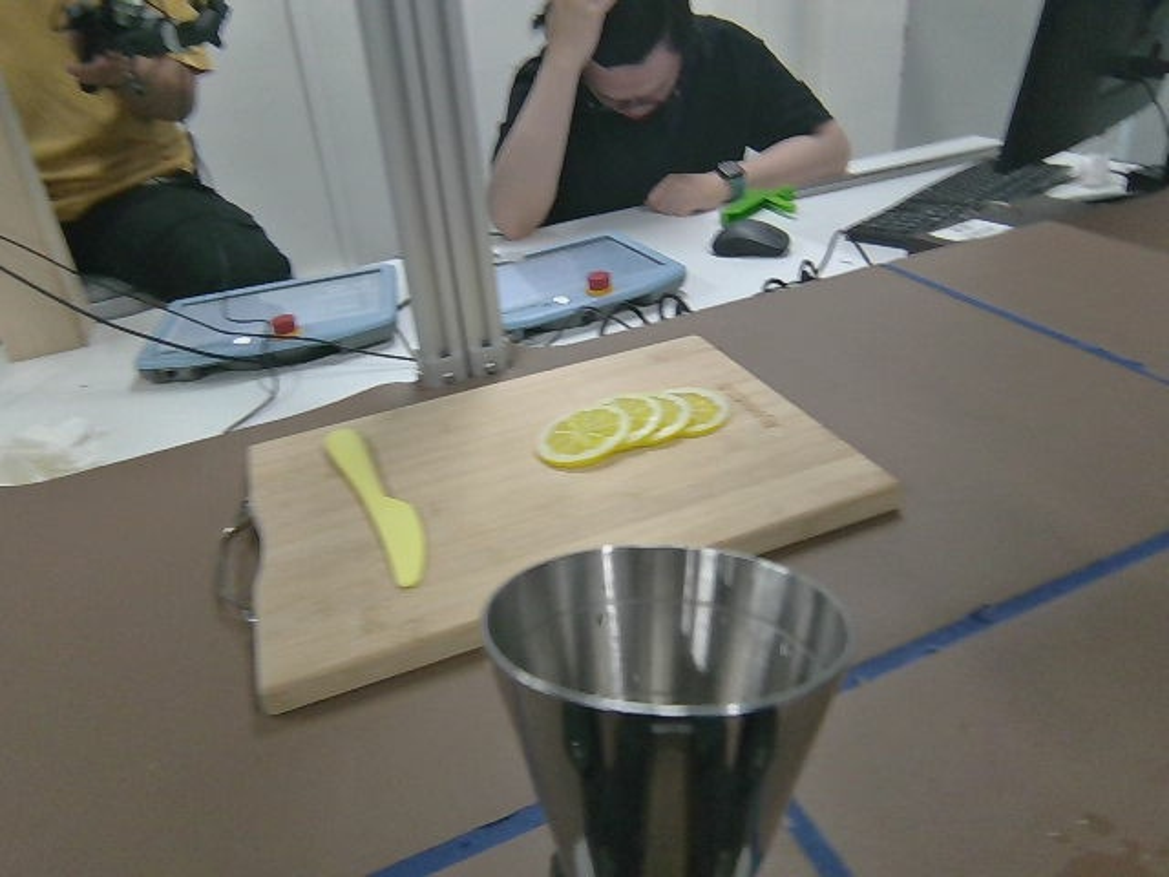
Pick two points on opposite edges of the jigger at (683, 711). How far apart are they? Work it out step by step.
Real size ≈ 4.1 cm
Edges: (510, 711), (824, 711)
Apparent size = 824 - 510 = 314 px
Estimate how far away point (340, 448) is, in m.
0.500
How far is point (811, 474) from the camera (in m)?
0.455
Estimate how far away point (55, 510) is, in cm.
47.5
